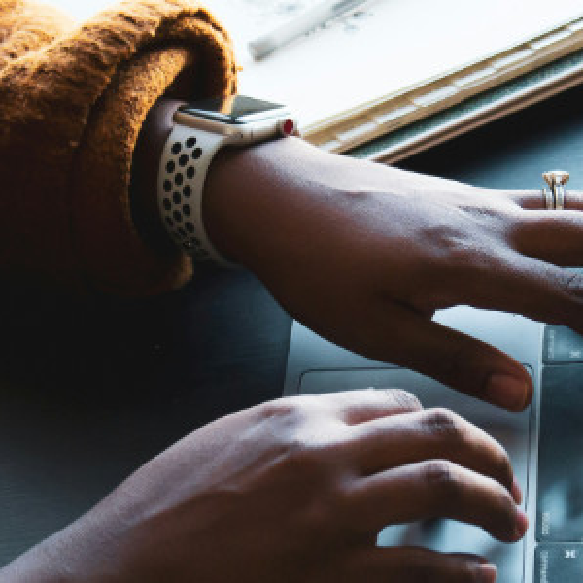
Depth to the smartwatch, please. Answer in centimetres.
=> It's 95.4 centimeters away.
